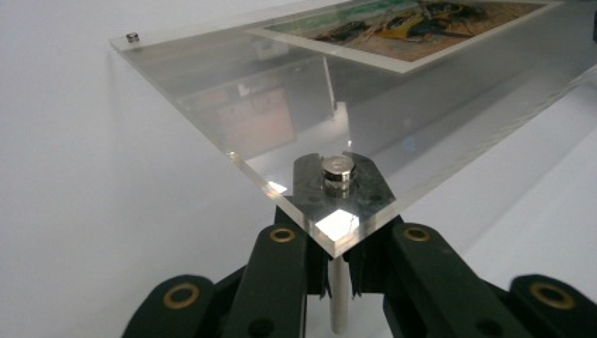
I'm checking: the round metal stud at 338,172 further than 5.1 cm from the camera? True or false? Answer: true
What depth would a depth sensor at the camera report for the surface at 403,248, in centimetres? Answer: 6.7
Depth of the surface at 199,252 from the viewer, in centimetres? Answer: 13.5
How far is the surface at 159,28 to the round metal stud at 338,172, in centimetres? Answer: 25.1
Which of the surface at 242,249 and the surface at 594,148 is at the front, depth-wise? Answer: surface at 242,249
